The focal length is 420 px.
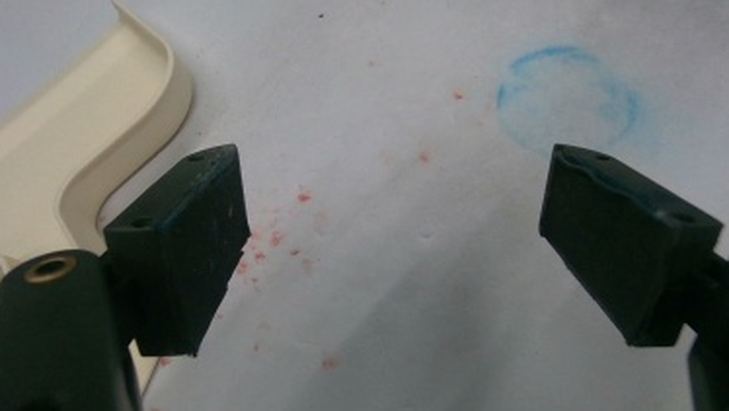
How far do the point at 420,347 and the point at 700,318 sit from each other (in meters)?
0.070

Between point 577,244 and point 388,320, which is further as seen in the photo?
point 388,320

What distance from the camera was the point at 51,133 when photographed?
8.17 inches

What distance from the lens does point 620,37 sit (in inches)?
5.96

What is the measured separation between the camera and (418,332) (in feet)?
0.408

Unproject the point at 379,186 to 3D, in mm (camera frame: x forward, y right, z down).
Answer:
(149, 5, -7)

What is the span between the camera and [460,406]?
11.3 centimetres

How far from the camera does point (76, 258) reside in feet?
0.244

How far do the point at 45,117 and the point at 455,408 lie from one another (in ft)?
0.763

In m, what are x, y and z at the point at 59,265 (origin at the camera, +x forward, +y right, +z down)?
(0.073, -0.052, 0.010)

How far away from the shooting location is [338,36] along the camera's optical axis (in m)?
0.190

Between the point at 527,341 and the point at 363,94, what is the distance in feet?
0.356

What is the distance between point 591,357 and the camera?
11.0 centimetres

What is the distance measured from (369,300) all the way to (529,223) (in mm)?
55

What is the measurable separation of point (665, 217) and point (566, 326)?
0.056 metres

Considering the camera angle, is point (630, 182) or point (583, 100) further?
point (583, 100)

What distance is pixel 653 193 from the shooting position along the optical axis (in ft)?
0.249

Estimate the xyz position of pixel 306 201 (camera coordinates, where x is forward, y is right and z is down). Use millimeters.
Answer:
(154, -21, -1)

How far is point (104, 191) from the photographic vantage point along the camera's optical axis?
0.565 ft

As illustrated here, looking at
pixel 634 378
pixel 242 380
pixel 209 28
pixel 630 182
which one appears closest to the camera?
pixel 630 182

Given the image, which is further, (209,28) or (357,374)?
(209,28)

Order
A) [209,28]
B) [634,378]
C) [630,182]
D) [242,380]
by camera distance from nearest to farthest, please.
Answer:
[630,182], [634,378], [242,380], [209,28]

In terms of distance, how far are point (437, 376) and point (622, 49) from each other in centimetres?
13.1
